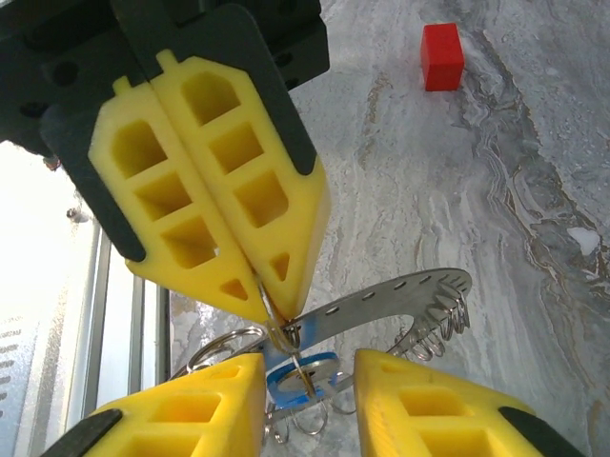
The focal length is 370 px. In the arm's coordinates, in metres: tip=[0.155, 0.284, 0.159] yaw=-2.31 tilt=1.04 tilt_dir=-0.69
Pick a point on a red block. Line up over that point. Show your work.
Red block: pixel (441, 47)
Going straight down, the gripper lands at: (334, 429)
Offset right in the image ~ 0.114 m
Offset up in the image ~ 0.295 m
Image right, in the arm's axes = (cos(yaw), sin(yaw)) = (cos(-2.31), sin(-2.31)) = (-0.674, -0.739)
Image up, in the arm's axes = (-sin(yaw), cos(yaw)) = (0.739, -0.674)
Move = offset right * image right + offset up * image up = 0.114 * (-0.674, -0.739) + 0.295 * (0.739, -0.674) = (0.141, -0.283) m
Goal = tip + move = (0.155, 0.284) + (0.141, -0.283) = (0.296, 0.001) m
Distance to move = sqrt(0.141**2 + (-0.283)**2) = 0.316 m
Lined up before the move (within 0.02 m)? 0.316 >= 0.02, so no
